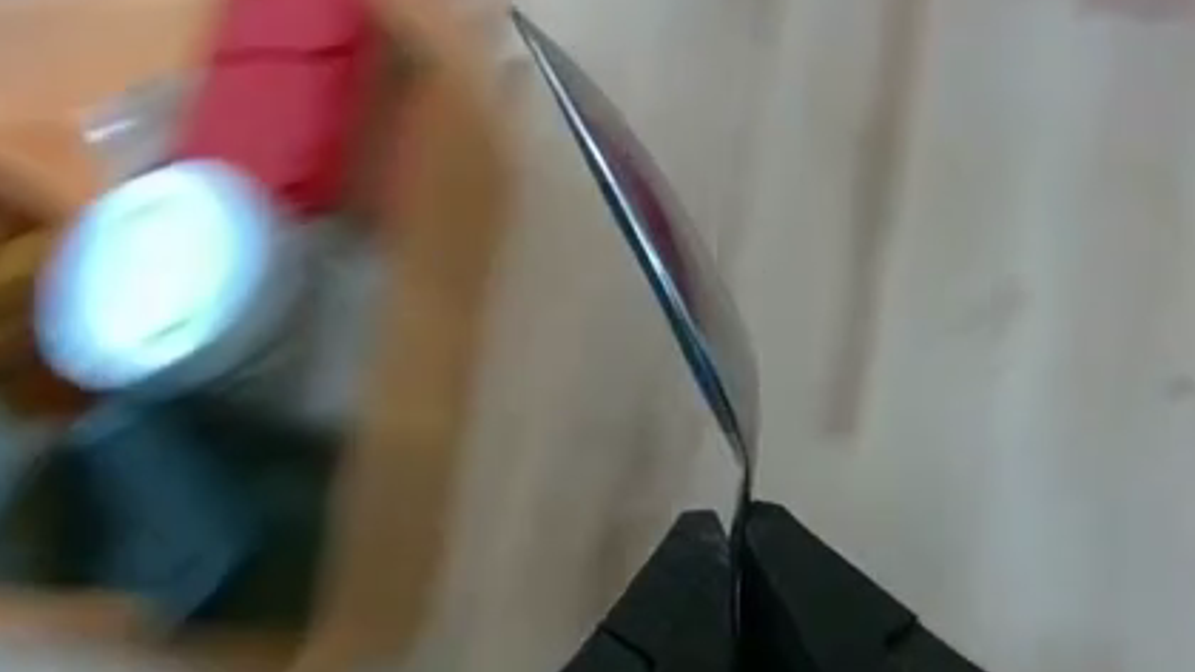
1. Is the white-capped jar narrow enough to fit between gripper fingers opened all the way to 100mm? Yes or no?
yes
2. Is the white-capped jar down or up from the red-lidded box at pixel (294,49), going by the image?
down
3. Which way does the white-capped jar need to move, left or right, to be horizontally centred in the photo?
right
